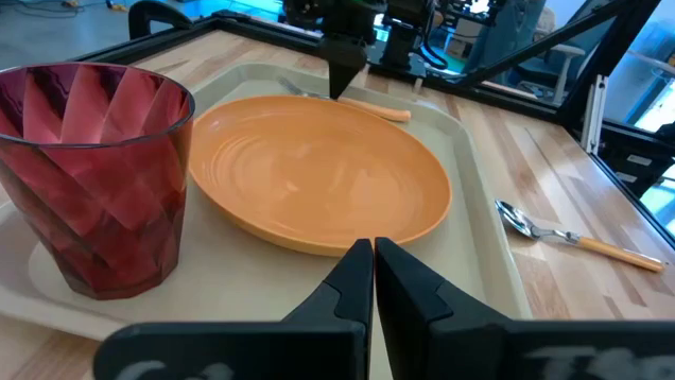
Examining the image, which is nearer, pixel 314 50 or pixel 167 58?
pixel 167 58

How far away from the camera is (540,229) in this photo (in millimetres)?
371

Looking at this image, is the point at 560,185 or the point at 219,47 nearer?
the point at 560,185

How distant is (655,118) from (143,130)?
4.344m

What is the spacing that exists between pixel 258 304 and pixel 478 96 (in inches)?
25.20

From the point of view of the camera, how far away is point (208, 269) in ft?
0.785

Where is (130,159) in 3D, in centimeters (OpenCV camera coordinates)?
(-9.1, -1.3, 15.1)

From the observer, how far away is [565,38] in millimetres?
616

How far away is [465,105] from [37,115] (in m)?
0.648

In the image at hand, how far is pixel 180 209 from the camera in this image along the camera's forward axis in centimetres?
20.6

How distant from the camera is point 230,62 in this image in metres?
0.574

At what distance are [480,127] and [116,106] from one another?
1.764ft

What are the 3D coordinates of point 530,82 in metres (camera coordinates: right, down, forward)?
(1.482, -0.830, 2.623)

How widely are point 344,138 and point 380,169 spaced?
0.204 ft

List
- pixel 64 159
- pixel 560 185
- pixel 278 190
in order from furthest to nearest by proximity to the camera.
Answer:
pixel 560 185 → pixel 278 190 → pixel 64 159

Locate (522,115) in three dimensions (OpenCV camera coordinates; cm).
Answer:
(38.1, -15.4, 70.2)

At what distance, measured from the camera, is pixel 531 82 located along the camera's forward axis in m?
2.616

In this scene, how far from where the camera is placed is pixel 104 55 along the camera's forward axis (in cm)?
44.9

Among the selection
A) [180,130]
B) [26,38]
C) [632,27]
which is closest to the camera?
[180,130]

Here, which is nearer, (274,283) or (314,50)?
(274,283)

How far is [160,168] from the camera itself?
0.547ft

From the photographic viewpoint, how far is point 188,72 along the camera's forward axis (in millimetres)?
503

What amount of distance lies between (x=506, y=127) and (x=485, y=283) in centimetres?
42.1
